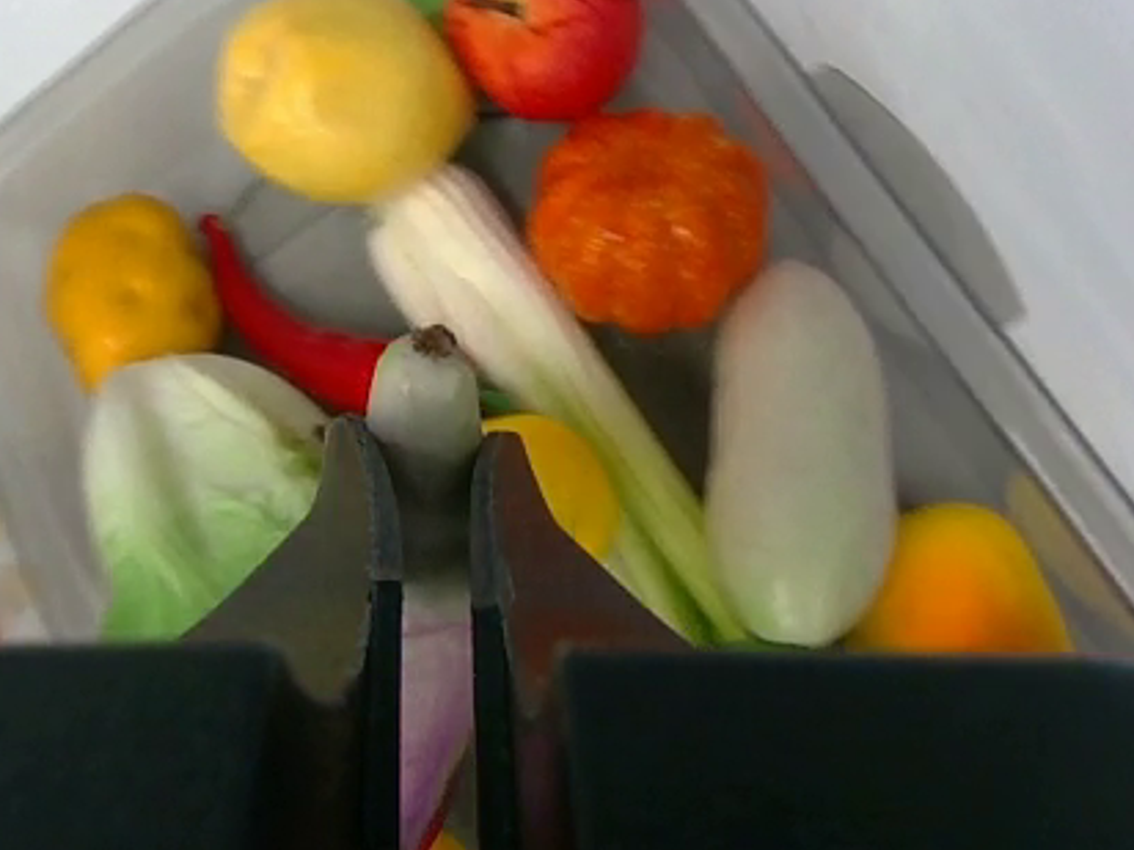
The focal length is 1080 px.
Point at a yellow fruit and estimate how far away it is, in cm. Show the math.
Location: (342, 92)
Edge pixels: (238, 147), (437, 36)
Size in pixels = √((437 - 238)² + (147 - 36)²) = 228 px
Real size ≈ 7.4 cm
Depth = focal length · real size / size in pixels = 1080 · 7.4 / 228 = 35.1 cm
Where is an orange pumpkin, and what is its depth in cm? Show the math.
Location: (648, 224)
Edge pixels: (529, 222), (766, 222)
Size in pixels = 766 - 529 = 237 px
Real size ≈ 7.7 cm
Depth = focal length · real size / size in pixels = 1080 · 7.7 / 237 = 35.1 cm
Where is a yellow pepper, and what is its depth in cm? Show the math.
Location: (127, 284)
Edge pixels: (47, 312), (200, 259)
Size in pixels = √((200 - 47)² + (312 - 259)²) = 162 px
Real size ≈ 6.2 cm
Depth = focal length · real size / size in pixels = 1080 · 6.2 / 162 = 41.3 cm
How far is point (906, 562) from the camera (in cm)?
32.4
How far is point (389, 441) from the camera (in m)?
0.132
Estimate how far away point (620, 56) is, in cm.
36.4
